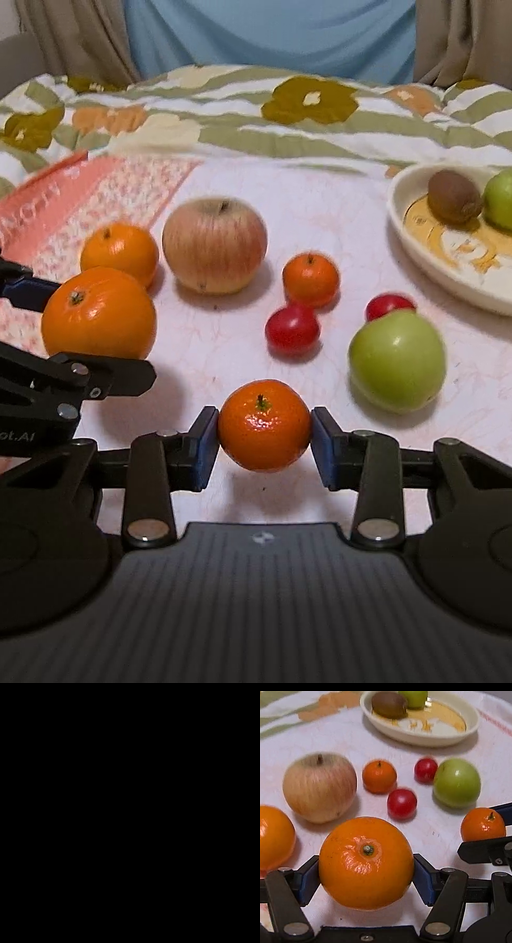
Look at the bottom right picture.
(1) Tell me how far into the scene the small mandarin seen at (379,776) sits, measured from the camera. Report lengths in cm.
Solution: 26 cm
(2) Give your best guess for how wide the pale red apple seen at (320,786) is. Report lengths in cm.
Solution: 7 cm
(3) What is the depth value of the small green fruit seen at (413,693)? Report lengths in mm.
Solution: 370 mm
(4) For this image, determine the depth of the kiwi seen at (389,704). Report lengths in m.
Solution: 0.35 m
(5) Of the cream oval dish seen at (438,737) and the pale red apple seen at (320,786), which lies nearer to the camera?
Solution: the pale red apple
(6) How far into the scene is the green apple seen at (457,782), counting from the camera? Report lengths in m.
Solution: 0.23 m
